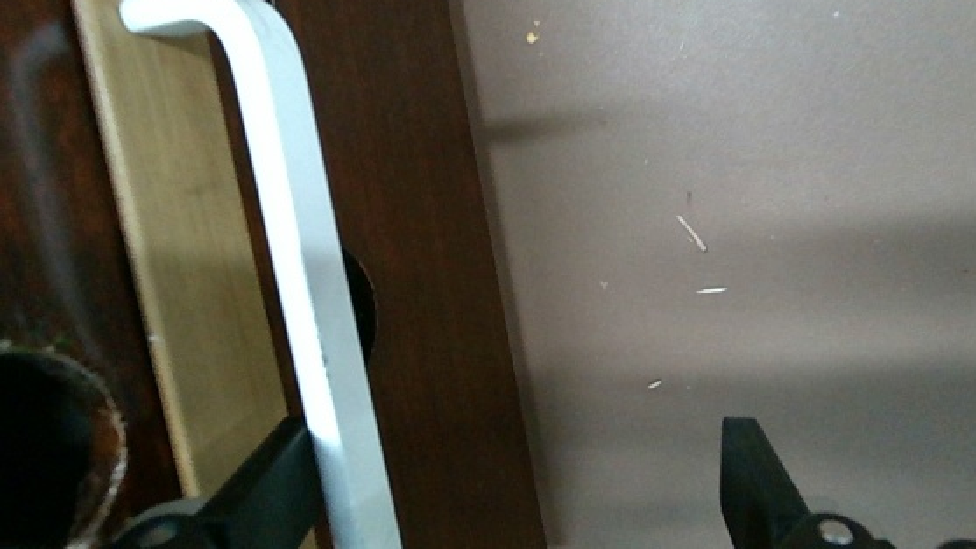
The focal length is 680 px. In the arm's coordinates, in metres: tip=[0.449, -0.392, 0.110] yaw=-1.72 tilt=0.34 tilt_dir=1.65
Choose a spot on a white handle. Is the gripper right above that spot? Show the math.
White handle: at (258, 42)
Spot straight below the gripper: (635, 285)
Error right in the picture ~ -0.040 m
Error up in the picture ~ 0.094 m
Picture right, in the arm's axes = (cos(yaw), sin(yaw)) = (cos(-1.72), sin(-1.72)) = (-0.149, -0.989)
Picture up, in the arm's axes = (-sin(yaw), cos(yaw)) = (0.989, -0.149)
Move = error right * picture right + error up * picture up = -0.040 * (-0.149, -0.989) + 0.094 * (0.989, -0.149) = (0.099, 0.026) m
New position = tip + move = (0.449, -0.392) + (0.099, 0.026) = (0.548, -0.366) m
Length of the move = sqrt(0.099**2 + 0.026**2) = 0.102 m
Lined up (within 0.02 m)? 0.102 >= 0.02, so no
